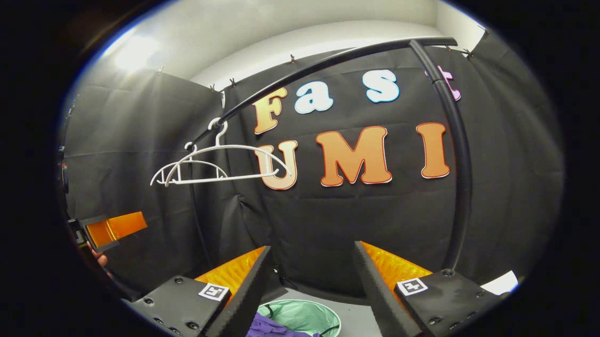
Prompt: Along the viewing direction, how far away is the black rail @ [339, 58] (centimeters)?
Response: It's 20.0 centimeters away.

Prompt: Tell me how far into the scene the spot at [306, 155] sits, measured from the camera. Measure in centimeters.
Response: Looks like 101.6 centimeters.

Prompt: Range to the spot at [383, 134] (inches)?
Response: Roughly 30.8 inches.

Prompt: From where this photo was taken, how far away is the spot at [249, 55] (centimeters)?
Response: Depth: 160.7 centimeters.

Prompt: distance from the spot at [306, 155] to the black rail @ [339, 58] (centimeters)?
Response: roughly 82.3 centimeters

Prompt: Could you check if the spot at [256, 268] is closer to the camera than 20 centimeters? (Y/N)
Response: Y

